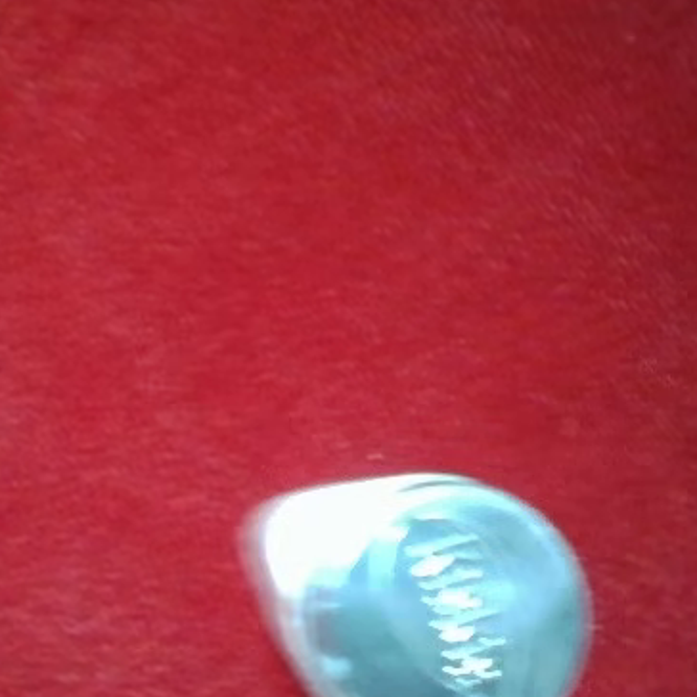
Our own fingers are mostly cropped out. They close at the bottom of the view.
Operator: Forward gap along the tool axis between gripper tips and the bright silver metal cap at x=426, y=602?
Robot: 1.4cm.
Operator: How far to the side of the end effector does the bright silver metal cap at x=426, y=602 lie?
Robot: 1.7cm to the right.
